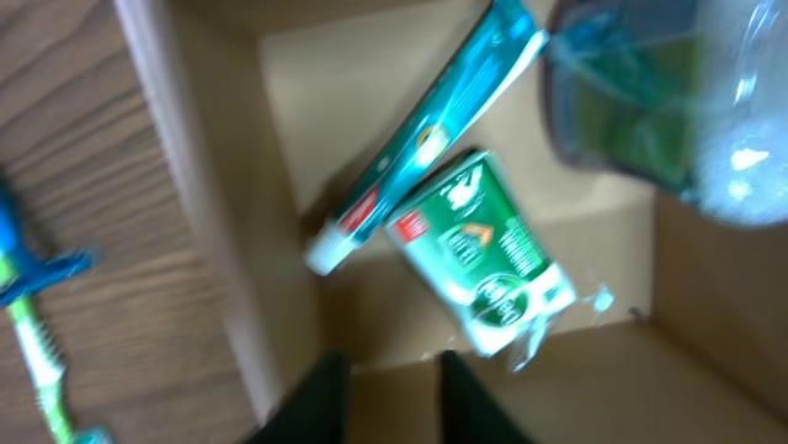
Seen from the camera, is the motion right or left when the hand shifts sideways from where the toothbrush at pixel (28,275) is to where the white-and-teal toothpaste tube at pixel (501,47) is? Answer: Right
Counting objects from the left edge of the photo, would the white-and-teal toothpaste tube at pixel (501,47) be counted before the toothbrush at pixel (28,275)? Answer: No
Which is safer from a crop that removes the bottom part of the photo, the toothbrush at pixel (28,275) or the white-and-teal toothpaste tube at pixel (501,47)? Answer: The white-and-teal toothpaste tube
